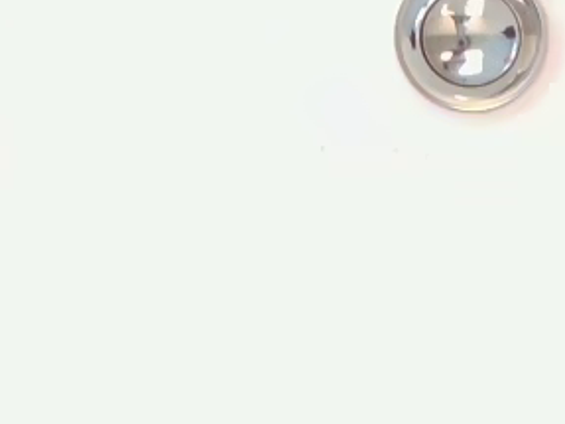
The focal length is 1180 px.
[INFO] range to the point at column 323, row 148 (centimetres): 52.6
[INFO] the point at column 369, row 129 z-depth (centimetres): 52.4
[INFO] estimated 3D distance, the point at column 323, row 148 to the drain at column 471, row 36 (centimetres): 8.2
[INFO] the drain at column 471, row 36 depth (centimetres): 51.3
[INFO] camera depth of the point at column 487, row 127 (centimetres): 52.0
